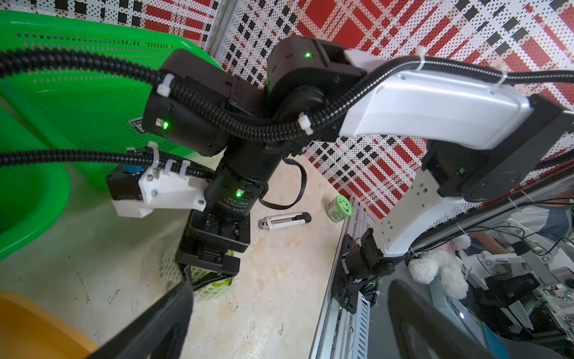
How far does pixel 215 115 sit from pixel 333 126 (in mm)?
92

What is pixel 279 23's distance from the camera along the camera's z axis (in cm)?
64.2

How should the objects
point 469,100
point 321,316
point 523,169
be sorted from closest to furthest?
point 469,100 < point 523,169 < point 321,316

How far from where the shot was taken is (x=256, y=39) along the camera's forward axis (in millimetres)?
689

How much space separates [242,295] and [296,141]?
28.3 cm

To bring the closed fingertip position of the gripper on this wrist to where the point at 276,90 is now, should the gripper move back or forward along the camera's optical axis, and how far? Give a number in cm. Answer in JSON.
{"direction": "forward", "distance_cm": 5.5}

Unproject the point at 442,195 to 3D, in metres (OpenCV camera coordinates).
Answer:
(0.212, 0.023, 0.281)

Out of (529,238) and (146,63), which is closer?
(146,63)

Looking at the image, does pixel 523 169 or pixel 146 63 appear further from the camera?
pixel 146 63

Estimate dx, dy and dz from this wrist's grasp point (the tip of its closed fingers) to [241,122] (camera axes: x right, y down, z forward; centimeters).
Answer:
(-3.8, -9.0, 6.1)

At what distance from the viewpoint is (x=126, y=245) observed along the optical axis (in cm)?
27.8

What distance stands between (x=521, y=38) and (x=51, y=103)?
3.086 feet

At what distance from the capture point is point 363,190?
2.519 feet

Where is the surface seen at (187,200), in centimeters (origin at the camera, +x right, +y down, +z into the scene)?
(-11.0, 2.3, 21.5)

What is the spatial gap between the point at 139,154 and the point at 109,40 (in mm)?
308

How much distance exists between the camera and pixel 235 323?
307mm

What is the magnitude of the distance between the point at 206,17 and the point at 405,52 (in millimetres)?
618

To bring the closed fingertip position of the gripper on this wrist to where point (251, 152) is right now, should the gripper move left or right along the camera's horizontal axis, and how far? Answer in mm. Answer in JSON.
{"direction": "left", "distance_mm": 35}

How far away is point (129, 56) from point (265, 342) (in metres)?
0.546

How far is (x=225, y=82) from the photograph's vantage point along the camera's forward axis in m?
0.164

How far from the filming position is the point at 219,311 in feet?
0.994

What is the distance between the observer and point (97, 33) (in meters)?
0.334

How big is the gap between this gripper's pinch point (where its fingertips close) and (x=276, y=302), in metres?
0.314

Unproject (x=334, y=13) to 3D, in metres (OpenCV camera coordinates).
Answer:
(0.127, -0.440, 0.578)

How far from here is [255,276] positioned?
368mm

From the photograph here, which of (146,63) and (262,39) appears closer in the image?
(146,63)

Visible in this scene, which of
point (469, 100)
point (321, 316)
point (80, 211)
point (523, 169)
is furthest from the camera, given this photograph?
point (321, 316)
